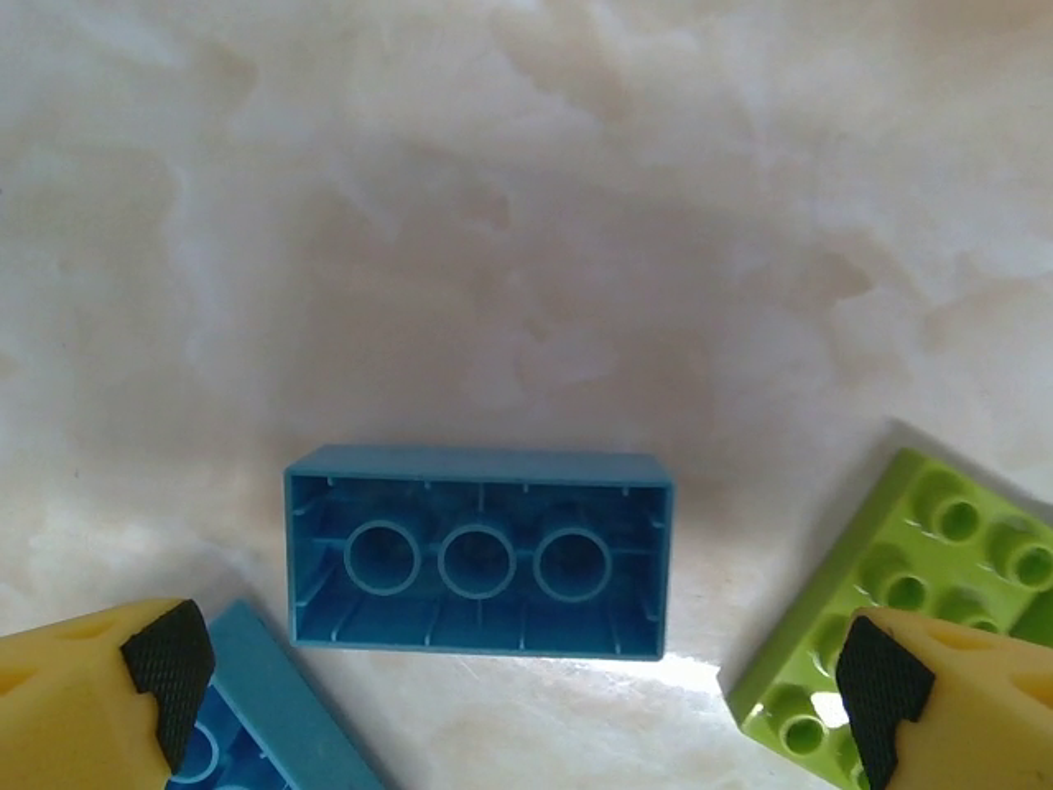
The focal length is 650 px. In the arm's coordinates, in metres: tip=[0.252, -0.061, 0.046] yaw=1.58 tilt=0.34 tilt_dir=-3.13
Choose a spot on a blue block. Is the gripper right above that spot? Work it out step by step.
Blue block: pixel (505, 552)
Spot straight below the gripper: (521, 590)
Error right in the image ≈ -0.003 m
Error up in the image ≈ 0.004 m
Image right, in the arm's axes = (cos(yaw), sin(yaw)) = (cos(1.58), sin(1.58)) = (-0.009, 1.000)
Image up, in the arm's axes = (-sin(yaw), cos(yaw)) = (-1.000, -0.009)
Move = error right × image right + error up × image up = -0.003 × (-0.009, 1.000) + 0.004 × (-1.000, -0.009) = (-0.004, -0.003) m
New position = tip + move = (0.252, -0.061) + (-0.004, -0.003) = (0.248, -0.064) m
Distance to move = √((-0.004)² + (-0.003)²) = 0.005 m
Lined up (within 0.02 m)? 0.005 < 0.02, so yes
